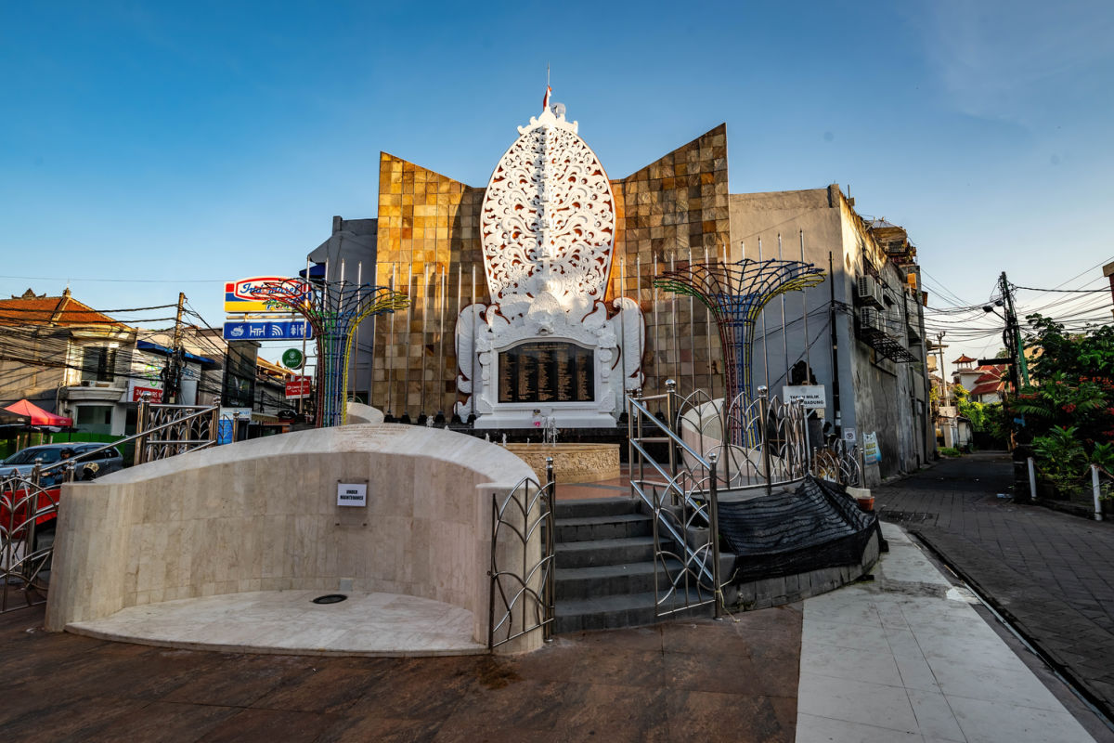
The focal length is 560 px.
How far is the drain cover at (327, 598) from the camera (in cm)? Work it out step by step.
Edge pixels: (312, 600), (347, 597)
True size ≈ 34.3 cm
Size in pixels = √((347 − 312)² + (600 − 597)²) = 35 px
Depth = focal length × true size ÷ size in pixels = 560 × 34.3 ÷ 35 = 548.8 cm
